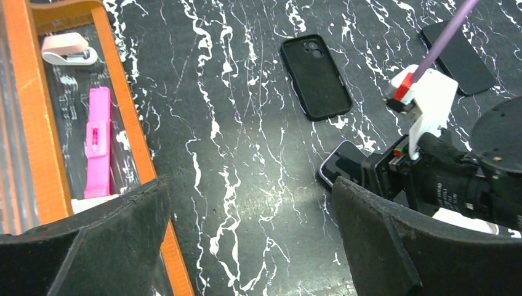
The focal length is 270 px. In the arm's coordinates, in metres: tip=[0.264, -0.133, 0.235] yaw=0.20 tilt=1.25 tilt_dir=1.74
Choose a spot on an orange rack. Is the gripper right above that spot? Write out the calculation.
Orange rack: at (37, 135)
Spot straight below the gripper: (240, 223)
Offset right in the image: about -0.168 m
Offset up in the image: about 0.049 m
Image right, in the arm's axes = (cos(yaw), sin(yaw)) = (cos(0.20), sin(0.20)) = (0.980, 0.199)
Image up, in the arm's axes = (-sin(yaw), cos(yaw)) = (-0.199, 0.980)
Move = offset right * image right + offset up * image up = -0.168 * (0.980, 0.199) + 0.049 * (-0.199, 0.980) = (-0.174, 0.015) m
Goal = tip + move = (0.264, -0.133) + (-0.174, 0.015) = (0.090, -0.118) m
Distance to move = sqrt((-0.174)^2 + 0.015^2) = 0.175 m
Lined up (within 0.02 m)? 0.175 >= 0.02, so no
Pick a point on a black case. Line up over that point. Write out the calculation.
Black case: at (316, 77)
Spot straight below the gripper: (240, 223)
Offset right in the image: about 0.118 m
Offset up in the image: about 0.230 m
Image right, in the arm's axes = (cos(yaw), sin(yaw)) = (cos(0.20), sin(0.20)) = (0.980, 0.199)
Image up, in the arm's axes = (-sin(yaw), cos(yaw)) = (-0.199, 0.980)
Move = offset right * image right + offset up * image up = 0.118 * (0.980, 0.199) + 0.230 * (-0.199, 0.980) = (0.070, 0.249) m
Goal = tip + move = (0.264, -0.133) + (0.070, 0.249) = (0.334, 0.116) m
Distance to move = sqrt(0.070^2 + 0.249^2) = 0.259 m
Lined up already (within 0.02 m)? 0.259 >= 0.02, so no
